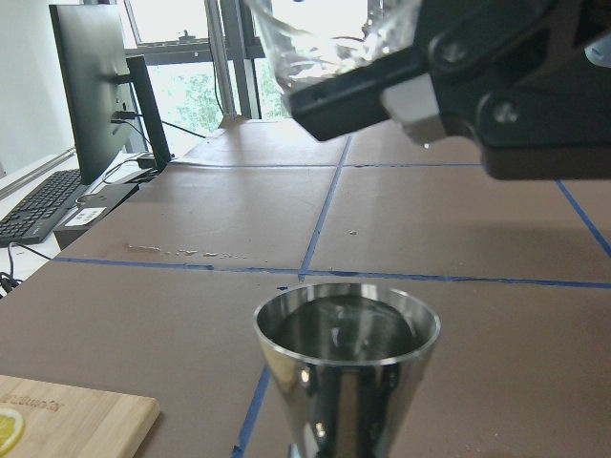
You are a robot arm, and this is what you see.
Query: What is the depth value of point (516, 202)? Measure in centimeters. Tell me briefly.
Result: Measured from the camera, point (516, 202) is 72.5 cm away.
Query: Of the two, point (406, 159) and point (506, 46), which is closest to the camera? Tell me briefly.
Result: The nearer to the camera, of point (406, 159) and point (506, 46), is point (506, 46).
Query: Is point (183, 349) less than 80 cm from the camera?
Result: Yes.
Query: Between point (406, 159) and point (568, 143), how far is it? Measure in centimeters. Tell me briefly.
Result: As the crow flies, point (568, 143) to point (406, 159) is 85.5 cm.
